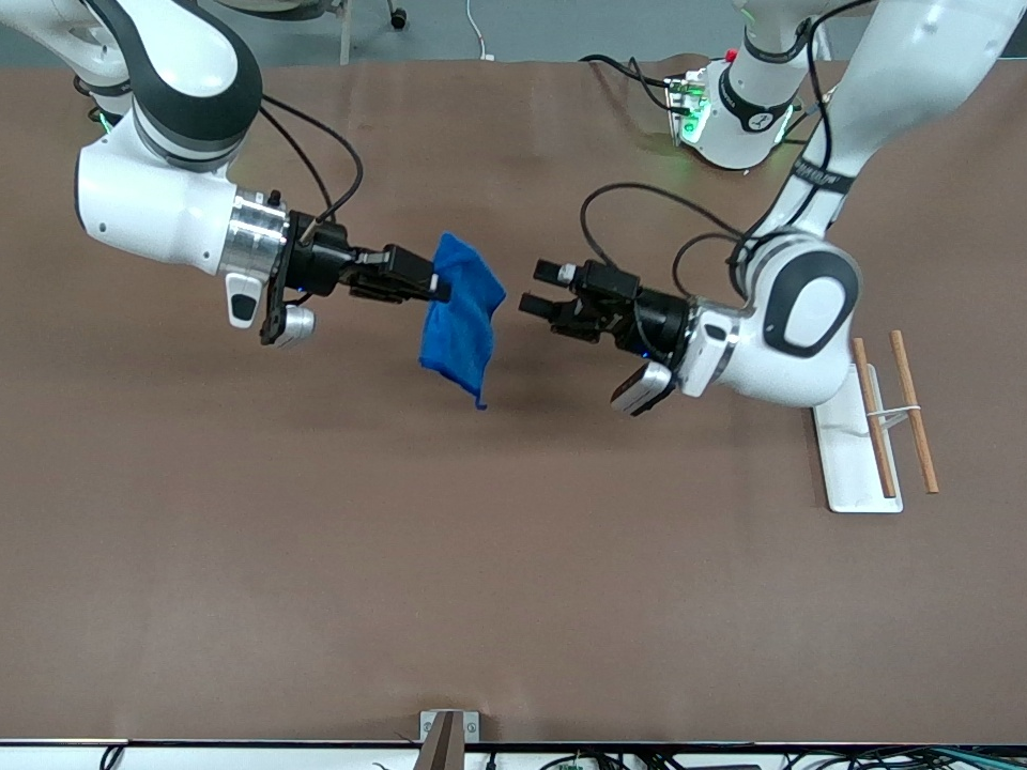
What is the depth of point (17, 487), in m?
1.100
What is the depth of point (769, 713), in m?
0.967
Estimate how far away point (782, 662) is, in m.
0.988
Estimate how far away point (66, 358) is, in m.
1.179
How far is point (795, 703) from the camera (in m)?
0.968
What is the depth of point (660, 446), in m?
1.107
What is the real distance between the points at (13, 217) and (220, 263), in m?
0.892
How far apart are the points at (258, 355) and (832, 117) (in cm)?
87.6
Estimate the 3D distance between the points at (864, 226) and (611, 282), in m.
0.807
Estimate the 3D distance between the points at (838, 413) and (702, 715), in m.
0.515
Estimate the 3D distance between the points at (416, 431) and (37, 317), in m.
0.692
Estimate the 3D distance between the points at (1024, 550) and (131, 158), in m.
1.290
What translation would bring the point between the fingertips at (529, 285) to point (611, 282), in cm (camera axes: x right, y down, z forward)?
7.5, 0.8, -7.0
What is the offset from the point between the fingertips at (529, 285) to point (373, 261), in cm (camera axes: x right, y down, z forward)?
-16.2, -0.7, -11.0
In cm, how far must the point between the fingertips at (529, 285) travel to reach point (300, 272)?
25.8
